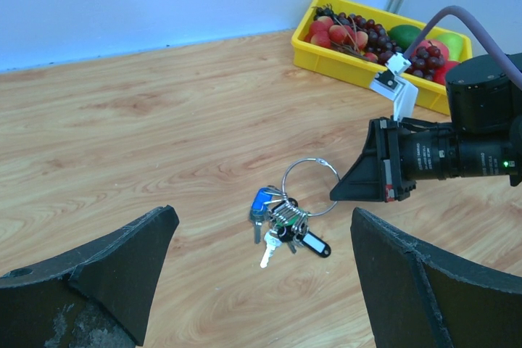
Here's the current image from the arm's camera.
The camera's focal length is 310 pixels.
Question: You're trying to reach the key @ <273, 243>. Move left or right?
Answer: right

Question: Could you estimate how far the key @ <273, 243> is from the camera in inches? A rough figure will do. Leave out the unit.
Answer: 17

